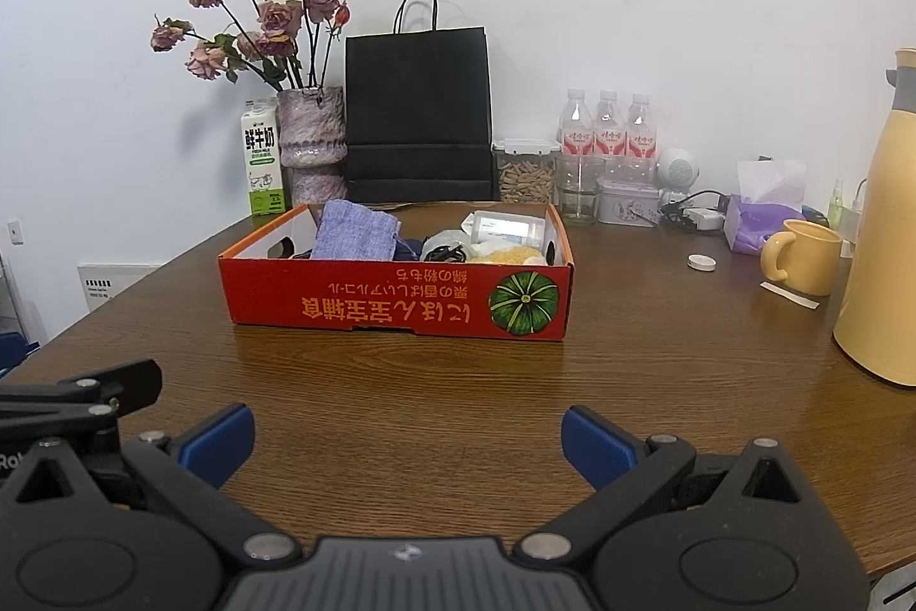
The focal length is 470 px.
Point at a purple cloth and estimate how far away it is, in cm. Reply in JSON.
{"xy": [353, 231], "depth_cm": 49.7}
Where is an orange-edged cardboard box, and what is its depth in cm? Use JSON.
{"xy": [424, 297], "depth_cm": 40.5}
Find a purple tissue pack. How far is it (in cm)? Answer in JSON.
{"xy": [748, 228], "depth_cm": 58.1}
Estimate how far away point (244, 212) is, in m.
1.04
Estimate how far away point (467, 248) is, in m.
0.48
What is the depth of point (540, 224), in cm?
53.0
